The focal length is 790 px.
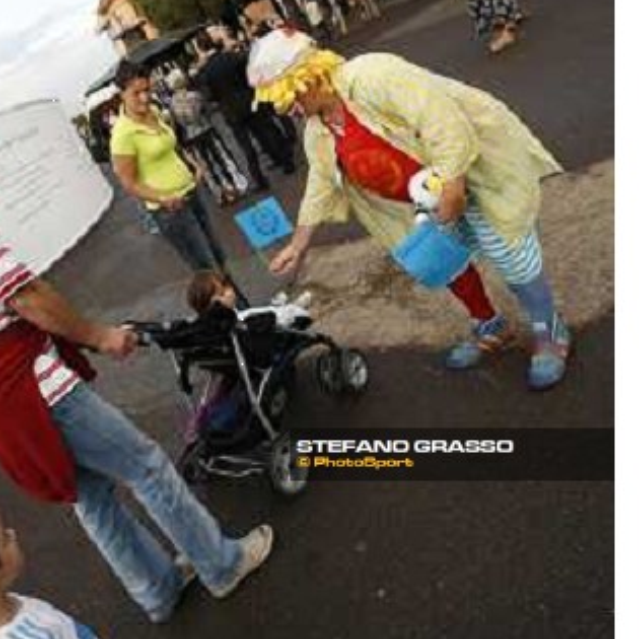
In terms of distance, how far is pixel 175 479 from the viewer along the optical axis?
2892mm

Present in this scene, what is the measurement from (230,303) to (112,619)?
4.88ft

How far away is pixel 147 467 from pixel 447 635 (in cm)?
114

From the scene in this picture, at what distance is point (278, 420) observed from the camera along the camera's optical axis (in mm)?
3893

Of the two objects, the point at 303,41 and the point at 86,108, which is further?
the point at 86,108

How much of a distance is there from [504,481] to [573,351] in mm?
765

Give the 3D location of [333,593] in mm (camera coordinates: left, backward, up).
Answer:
(-44, -3099, -1027)

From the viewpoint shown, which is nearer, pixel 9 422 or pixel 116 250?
pixel 9 422

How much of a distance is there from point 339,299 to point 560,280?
60.0 inches

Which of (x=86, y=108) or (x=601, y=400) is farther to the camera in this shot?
(x=86, y=108)

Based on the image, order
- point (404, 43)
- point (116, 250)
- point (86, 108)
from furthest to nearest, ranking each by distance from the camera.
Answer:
point (86, 108) > point (404, 43) > point (116, 250)

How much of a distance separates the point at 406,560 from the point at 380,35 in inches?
646

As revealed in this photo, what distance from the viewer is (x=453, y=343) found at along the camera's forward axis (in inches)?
167

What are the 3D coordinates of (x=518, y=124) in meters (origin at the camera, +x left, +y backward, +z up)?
(-0.79, -3.26, 0.79)

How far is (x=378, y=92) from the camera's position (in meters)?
2.92

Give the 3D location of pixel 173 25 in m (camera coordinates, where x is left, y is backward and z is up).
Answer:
(6.11, -32.08, 12.44)

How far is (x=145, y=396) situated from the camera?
5.33 meters

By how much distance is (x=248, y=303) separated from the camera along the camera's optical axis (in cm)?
566

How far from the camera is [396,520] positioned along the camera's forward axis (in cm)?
328

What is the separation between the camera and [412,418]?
12.5 ft

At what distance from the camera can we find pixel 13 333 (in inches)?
94.2

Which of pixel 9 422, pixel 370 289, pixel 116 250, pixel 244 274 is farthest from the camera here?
pixel 116 250

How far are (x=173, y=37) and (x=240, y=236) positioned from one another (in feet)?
14.7
